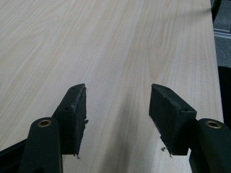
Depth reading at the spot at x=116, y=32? about 8.8 inches
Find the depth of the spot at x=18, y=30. about 8.8 inches
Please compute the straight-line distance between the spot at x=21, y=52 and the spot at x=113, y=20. about 5.5 inches
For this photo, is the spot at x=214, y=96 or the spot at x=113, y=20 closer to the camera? the spot at x=214, y=96
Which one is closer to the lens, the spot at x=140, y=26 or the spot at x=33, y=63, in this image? the spot at x=33, y=63
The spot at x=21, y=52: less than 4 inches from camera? no
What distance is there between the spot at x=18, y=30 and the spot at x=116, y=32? about 5.8 inches
